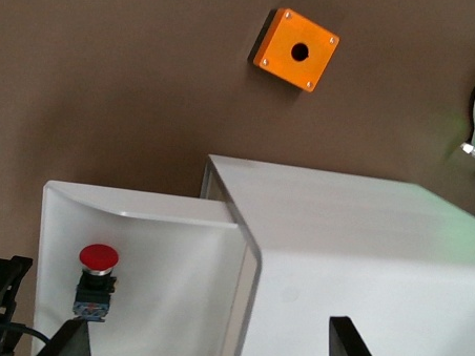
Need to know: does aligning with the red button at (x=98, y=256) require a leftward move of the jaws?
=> yep
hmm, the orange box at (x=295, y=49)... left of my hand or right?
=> The orange box at (x=295, y=49)? right.
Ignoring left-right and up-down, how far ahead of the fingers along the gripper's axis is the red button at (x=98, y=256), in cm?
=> Approximately 24.4cm.
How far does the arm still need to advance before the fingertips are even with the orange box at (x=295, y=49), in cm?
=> 35.7cm.
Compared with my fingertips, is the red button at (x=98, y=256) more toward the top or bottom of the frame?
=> The red button at (x=98, y=256) is closer to the top edge than the fingertips.
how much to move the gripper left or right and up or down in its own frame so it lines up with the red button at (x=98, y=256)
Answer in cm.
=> Go 12.7cm left and 4.9cm down.
